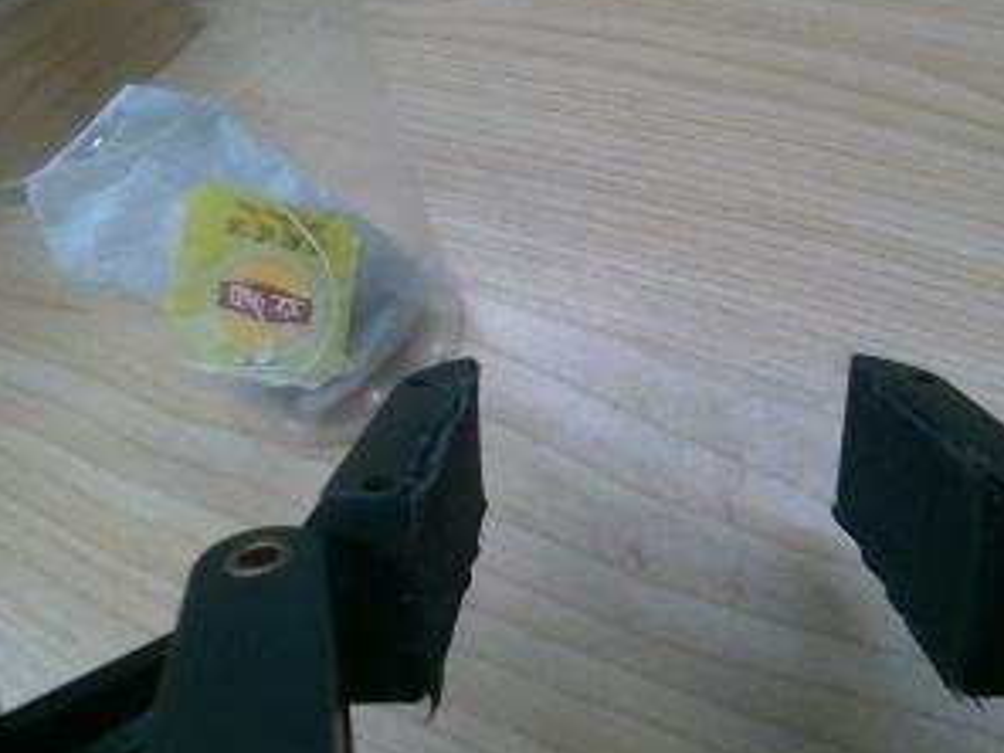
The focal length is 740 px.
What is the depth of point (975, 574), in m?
0.070
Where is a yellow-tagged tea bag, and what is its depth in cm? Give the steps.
Position in the image: (269, 259)
Edges: (245, 375), (281, 206)
Size in pixels = √((281 - 245)² + (375 - 206)²) = 173 px
Actual size ≈ 3.0 cm
Distance from the camera = focal length × actual size / size in pixels = 740 × 3.0 / 173 = 12.8 cm
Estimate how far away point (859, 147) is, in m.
0.165
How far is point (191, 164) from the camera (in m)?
0.122
